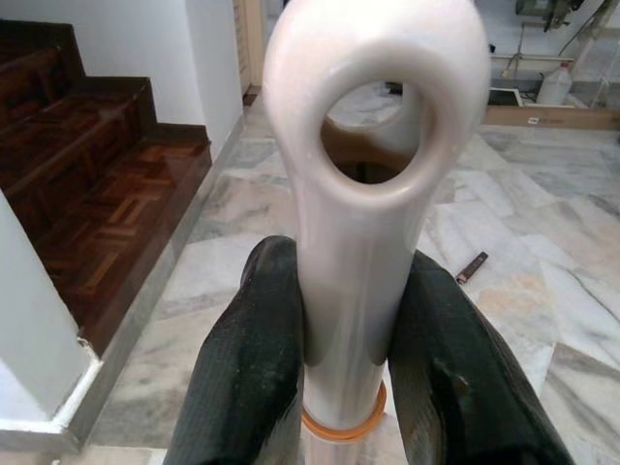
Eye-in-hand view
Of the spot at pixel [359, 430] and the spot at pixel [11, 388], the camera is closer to the spot at pixel [359, 430].
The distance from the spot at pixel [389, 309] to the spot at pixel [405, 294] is 6 millimetres.
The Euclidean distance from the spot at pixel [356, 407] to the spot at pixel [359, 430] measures 13 millimetres.
